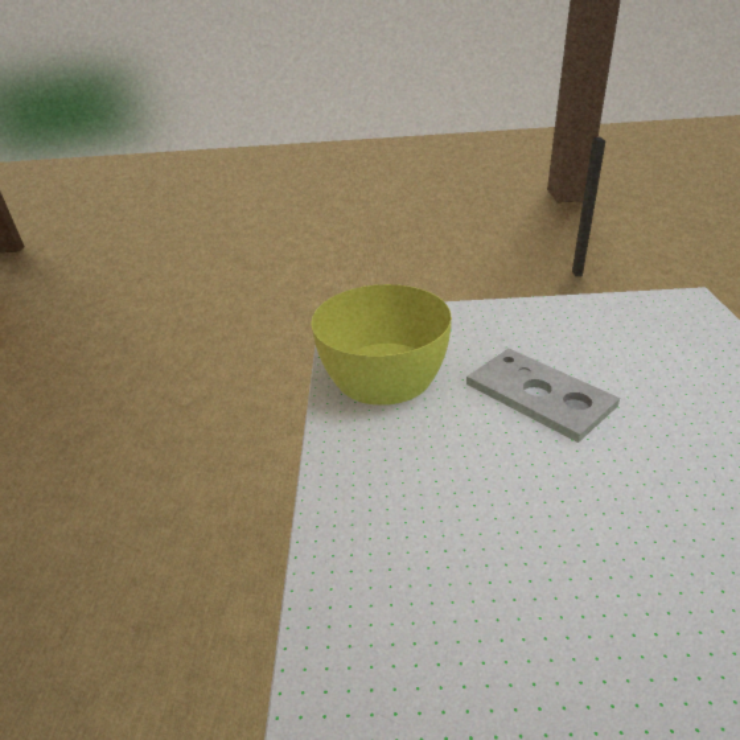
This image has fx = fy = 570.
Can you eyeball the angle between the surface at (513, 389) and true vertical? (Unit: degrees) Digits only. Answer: 90
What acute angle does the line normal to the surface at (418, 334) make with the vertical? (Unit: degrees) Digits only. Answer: 69
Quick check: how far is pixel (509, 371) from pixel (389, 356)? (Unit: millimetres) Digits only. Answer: 203
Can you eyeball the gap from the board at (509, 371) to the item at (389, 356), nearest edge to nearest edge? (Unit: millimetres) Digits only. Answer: 40
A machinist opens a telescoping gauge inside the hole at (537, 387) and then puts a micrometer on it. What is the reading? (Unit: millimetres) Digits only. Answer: 39
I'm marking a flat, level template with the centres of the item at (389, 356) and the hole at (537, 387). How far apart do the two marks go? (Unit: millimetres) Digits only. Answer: 221
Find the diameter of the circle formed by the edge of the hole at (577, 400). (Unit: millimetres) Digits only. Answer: 37
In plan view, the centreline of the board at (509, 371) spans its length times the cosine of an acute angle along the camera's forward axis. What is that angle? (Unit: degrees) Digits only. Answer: 40
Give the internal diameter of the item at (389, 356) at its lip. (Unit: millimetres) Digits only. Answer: 193
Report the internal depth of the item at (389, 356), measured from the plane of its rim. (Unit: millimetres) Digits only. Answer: 93
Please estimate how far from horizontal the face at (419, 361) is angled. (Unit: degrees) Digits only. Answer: 85
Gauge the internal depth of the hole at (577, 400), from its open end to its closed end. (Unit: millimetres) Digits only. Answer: 13
